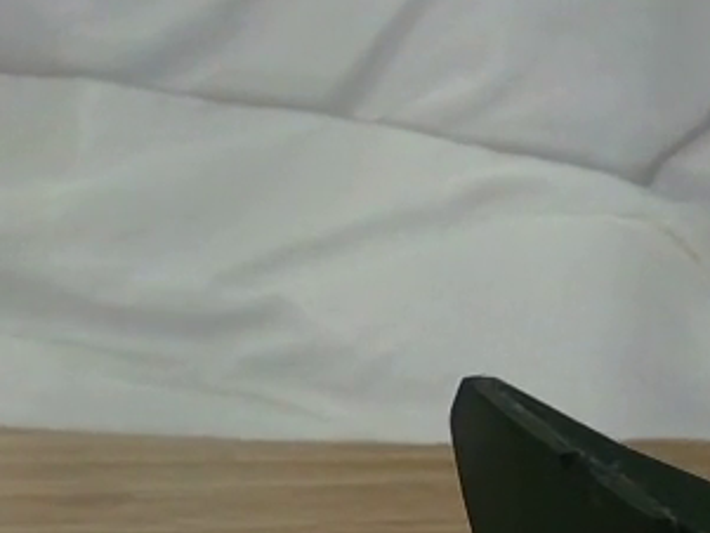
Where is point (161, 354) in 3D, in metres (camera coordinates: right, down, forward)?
(-0.073, 0.033, 0.344)

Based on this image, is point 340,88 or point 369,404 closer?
point 340,88

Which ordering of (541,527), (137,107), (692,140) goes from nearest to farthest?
(541,527) → (137,107) → (692,140)

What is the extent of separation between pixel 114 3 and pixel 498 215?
0.19 meters

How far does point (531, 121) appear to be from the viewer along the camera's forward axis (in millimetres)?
424

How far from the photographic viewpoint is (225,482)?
36.7 cm

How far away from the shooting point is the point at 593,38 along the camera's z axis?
43.6 cm

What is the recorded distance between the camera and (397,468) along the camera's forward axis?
1.357 feet

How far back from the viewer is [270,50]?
1.146 ft

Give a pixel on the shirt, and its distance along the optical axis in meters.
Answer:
[204, 100], 0.338 meters

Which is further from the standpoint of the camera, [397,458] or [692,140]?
[692,140]

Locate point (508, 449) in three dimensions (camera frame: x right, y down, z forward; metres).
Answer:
(0.020, 0.024, 0.128)

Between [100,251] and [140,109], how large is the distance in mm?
53

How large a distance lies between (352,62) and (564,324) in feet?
0.55

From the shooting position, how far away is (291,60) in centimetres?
35.5

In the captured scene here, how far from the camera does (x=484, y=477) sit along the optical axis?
13.8 centimetres

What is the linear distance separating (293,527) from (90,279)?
141mm

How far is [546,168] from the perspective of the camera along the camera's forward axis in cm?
43.1
